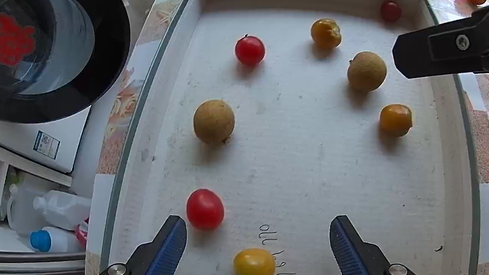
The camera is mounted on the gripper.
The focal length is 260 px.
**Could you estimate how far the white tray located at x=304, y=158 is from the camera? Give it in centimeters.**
15.4 cm

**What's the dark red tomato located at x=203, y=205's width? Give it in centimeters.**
2.0 cm

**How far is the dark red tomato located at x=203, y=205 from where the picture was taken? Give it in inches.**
5.2 in

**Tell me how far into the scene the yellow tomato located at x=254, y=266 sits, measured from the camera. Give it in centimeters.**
12.0 cm

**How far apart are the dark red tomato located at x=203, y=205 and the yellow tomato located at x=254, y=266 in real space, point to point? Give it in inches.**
1.6 in

